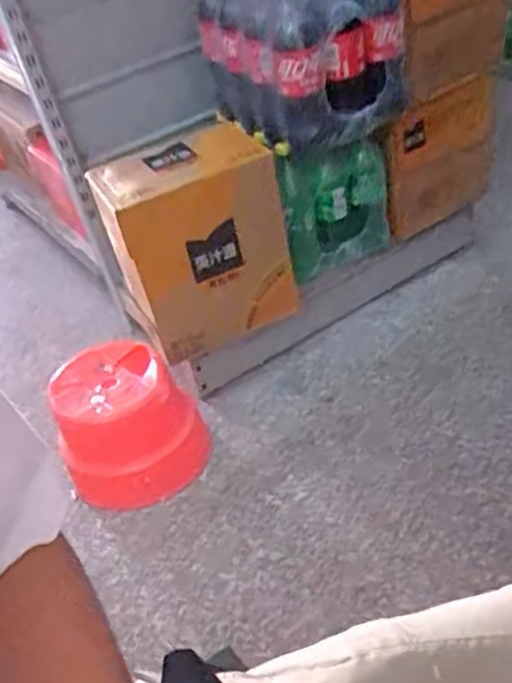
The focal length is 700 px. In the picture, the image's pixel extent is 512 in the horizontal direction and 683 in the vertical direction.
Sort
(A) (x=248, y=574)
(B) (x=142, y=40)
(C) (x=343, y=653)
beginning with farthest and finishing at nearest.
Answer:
(B) (x=142, y=40)
(A) (x=248, y=574)
(C) (x=343, y=653)

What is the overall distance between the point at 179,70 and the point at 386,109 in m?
0.385

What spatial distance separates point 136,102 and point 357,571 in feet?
3.304

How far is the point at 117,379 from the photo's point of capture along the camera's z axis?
1.254 m

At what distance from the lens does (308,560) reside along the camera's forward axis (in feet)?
3.816

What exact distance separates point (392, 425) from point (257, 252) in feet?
1.376

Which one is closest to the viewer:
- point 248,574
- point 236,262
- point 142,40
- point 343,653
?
point 343,653

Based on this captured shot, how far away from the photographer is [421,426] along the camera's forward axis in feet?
4.389

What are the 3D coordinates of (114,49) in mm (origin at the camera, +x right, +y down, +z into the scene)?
(-263, -545, 1471)

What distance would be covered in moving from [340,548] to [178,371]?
48.4 cm

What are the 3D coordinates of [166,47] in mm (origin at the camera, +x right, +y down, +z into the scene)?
(-156, -523, 1393)

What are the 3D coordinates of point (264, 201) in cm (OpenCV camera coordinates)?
(2.0, -23.9, 129.4)

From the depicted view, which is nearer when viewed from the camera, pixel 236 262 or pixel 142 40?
pixel 236 262

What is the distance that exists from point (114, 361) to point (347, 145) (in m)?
0.564

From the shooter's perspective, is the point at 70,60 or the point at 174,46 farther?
the point at 70,60

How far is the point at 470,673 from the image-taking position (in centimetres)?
38.7

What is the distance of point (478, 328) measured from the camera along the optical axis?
1529 mm

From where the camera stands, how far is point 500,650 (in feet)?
1.308

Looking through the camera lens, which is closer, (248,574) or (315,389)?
(248,574)

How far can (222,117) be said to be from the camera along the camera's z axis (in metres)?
1.367

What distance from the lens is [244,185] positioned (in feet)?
4.300

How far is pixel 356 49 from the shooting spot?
1226mm

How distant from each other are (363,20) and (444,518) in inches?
32.22
